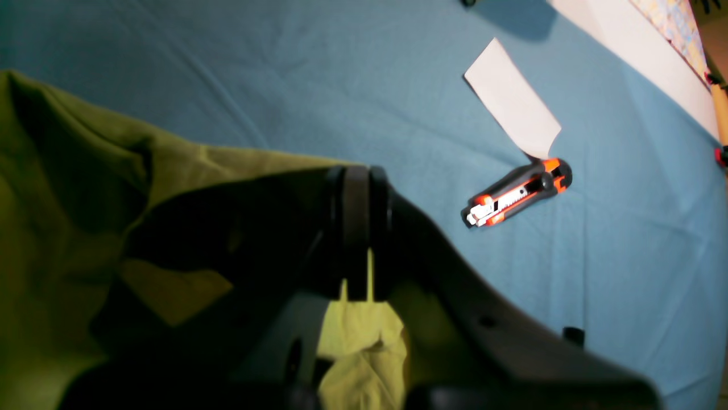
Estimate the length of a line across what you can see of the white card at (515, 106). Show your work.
Real size ≈ 13.7 cm
Edges: (479, 56), (548, 151)
Size in the image = √((548 − 479)² + (151 − 56)²) = 117 px
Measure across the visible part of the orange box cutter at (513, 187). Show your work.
Real size ≈ 3.8 cm
Edges: (507, 174), (524, 208)
Size in the image = √((524 − 507)² + (208 − 174)²) = 38 px
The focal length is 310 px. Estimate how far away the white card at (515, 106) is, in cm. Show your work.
Distance = focal length × real size / size in the image = 310 × 13.7 / 117 = 36.3 cm
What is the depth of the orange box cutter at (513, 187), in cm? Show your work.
Distance = focal length × real size / size in the image = 310 × 3.8 / 38 = 31.0 cm
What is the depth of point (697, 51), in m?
0.670
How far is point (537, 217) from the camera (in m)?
0.341
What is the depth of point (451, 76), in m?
0.312
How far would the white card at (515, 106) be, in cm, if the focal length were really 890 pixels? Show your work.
Distance = focal length × real size / size in the image = 890 × 13.7 / 117 = 104.2 cm
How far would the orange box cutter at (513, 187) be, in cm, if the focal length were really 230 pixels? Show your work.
Distance = focal length × real size / size in the image = 230 × 3.8 / 38 = 23.0 cm
